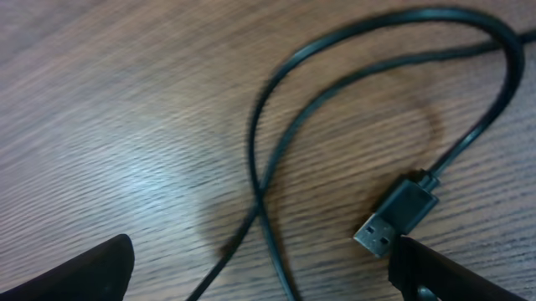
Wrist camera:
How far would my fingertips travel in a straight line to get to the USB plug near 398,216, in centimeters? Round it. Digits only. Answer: 5
